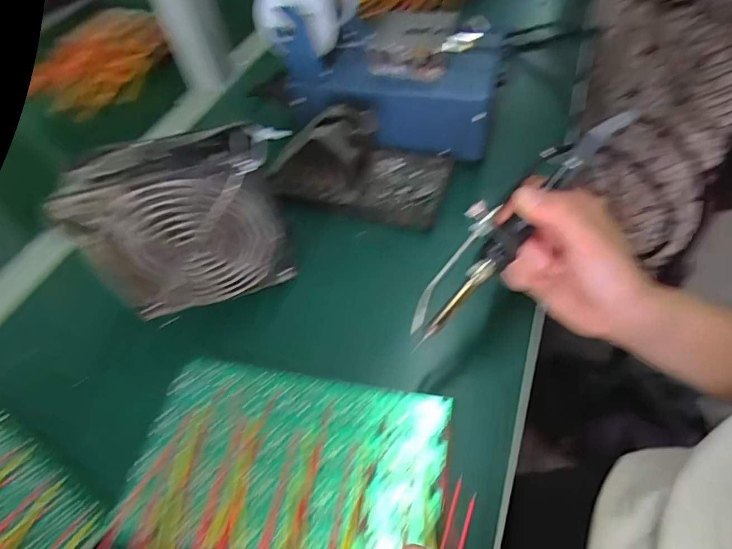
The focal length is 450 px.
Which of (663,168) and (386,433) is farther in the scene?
(663,168)

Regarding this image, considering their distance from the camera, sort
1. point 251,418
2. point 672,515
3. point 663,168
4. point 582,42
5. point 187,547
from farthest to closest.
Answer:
1. point 663,168
2. point 582,42
3. point 672,515
4. point 251,418
5. point 187,547

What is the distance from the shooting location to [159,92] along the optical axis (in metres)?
0.556

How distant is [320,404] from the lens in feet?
0.902

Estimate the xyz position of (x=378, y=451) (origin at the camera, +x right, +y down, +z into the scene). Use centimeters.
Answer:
(0.7, 10.1, 25.5)

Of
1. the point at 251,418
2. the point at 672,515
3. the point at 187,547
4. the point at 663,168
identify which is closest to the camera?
the point at 187,547

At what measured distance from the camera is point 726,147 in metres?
0.716

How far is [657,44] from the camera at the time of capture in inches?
23.07

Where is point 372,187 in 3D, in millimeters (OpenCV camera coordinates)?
(6, -77, 396)

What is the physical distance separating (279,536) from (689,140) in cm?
79.7

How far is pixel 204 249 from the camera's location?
0.991 ft

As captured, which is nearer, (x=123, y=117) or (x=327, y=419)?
(x=327, y=419)

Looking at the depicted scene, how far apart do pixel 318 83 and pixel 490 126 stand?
0.156 meters

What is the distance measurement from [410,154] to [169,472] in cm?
31.2

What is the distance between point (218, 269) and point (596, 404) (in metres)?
0.852

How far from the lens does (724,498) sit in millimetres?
269

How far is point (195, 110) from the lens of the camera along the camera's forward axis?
0.570 m

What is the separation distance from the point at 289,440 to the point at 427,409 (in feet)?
0.273

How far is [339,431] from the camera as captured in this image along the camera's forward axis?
0.866ft

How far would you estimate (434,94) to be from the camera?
0.365 meters

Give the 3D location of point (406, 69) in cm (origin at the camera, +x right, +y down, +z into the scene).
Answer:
(3.7, -18.5, 40.2)

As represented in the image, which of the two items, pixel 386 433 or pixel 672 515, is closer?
pixel 386 433

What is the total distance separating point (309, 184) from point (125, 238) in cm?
15.2
